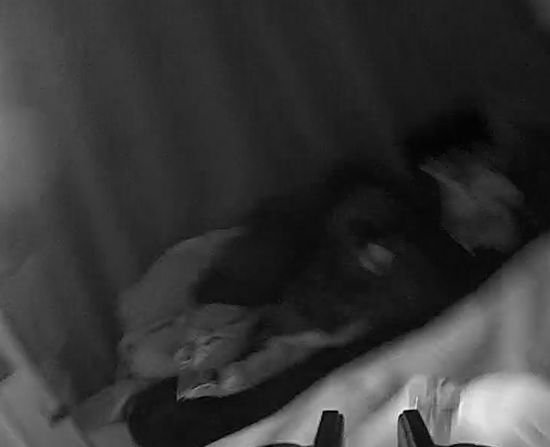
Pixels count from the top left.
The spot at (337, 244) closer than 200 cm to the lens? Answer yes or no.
yes
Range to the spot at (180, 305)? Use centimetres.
128
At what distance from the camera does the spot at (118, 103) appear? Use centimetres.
141
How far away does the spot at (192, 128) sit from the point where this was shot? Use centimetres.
146
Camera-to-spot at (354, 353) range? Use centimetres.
97
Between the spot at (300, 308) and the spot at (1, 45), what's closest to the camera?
spot at (300, 308)
